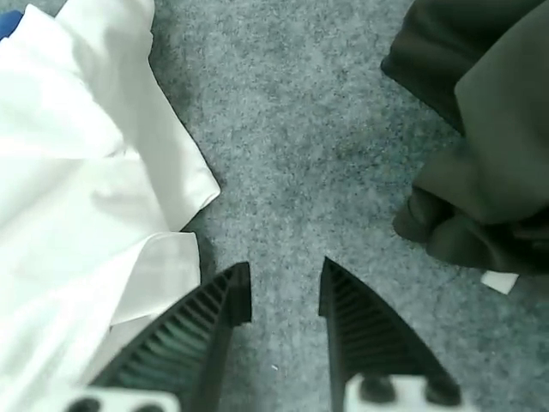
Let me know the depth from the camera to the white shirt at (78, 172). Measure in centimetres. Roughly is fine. About 16 centimetres
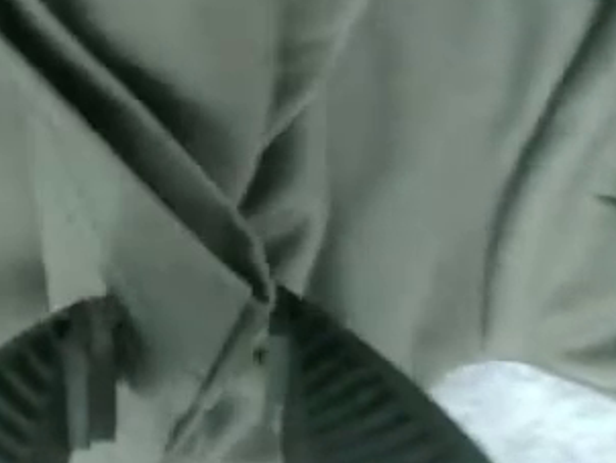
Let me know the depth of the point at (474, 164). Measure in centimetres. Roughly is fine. About 15 centimetres
